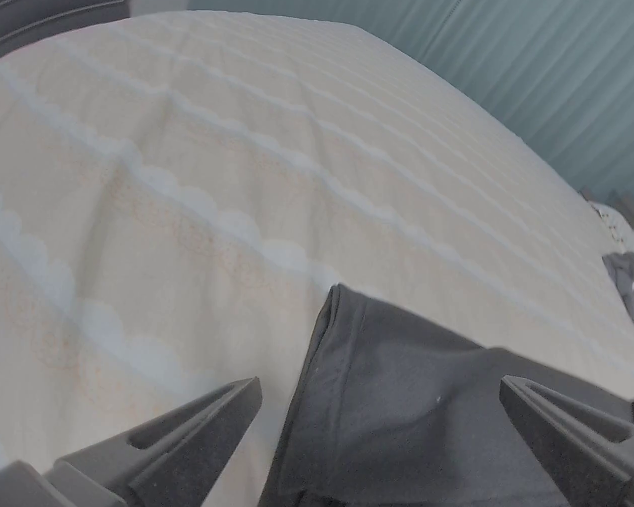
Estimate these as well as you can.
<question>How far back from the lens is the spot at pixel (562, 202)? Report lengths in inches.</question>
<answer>20.7</answer>
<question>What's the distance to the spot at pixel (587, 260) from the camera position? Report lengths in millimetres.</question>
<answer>337</answer>
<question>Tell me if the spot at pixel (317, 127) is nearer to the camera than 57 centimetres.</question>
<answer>yes</answer>
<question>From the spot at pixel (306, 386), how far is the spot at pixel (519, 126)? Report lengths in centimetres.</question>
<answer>166.3</answer>
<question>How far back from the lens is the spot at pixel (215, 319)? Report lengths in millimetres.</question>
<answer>111</answer>
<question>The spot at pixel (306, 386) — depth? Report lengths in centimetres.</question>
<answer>10.3</answer>
